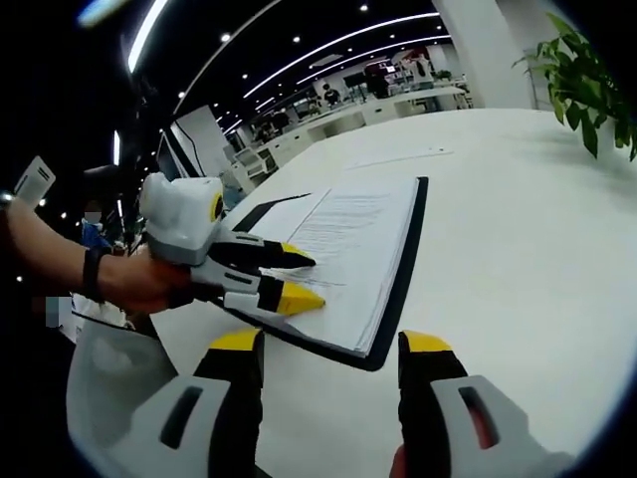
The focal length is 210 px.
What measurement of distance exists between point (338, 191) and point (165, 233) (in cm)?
32.9

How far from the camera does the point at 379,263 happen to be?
0.715 ft

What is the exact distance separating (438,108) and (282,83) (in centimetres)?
406.4

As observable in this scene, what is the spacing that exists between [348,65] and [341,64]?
19.6 cm

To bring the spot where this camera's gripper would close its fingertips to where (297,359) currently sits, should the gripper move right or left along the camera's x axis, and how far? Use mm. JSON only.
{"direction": "left", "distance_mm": 32}

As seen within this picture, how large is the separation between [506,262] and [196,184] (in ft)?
0.990

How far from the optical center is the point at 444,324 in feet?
0.481

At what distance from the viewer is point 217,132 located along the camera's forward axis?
3.952 metres

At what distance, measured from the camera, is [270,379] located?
6.70 inches

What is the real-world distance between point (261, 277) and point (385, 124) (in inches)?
36.83

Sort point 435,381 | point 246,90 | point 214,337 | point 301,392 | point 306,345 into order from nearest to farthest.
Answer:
point 435,381 < point 301,392 < point 306,345 < point 214,337 < point 246,90

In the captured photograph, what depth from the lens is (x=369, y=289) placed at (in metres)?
0.197

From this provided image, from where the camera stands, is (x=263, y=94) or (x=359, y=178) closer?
(x=359, y=178)

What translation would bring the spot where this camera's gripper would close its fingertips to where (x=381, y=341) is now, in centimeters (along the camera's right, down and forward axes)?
(4.3, 2.1, 3.6)

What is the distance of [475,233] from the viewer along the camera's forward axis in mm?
198

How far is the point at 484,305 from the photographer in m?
0.138

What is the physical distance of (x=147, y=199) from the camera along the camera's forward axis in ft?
0.390

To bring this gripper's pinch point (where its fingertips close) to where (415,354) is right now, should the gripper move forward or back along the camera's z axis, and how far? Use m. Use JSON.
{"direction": "back", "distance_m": 0.048}

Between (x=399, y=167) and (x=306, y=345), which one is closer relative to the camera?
(x=306, y=345)

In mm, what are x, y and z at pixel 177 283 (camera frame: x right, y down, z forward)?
(-140, 37, 160)

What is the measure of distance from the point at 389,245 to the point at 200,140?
4.942 metres

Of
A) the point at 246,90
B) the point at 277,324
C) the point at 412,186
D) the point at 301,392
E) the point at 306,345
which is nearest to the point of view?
the point at 301,392

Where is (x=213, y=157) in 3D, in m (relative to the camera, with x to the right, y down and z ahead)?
(-2.442, -1.862, 3.828)

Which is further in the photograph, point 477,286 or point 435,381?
point 477,286

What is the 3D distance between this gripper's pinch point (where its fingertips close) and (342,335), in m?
0.048

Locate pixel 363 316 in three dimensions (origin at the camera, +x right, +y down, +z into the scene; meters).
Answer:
(0.033, 0.064, 0.176)

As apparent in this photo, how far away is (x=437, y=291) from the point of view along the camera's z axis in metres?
0.173
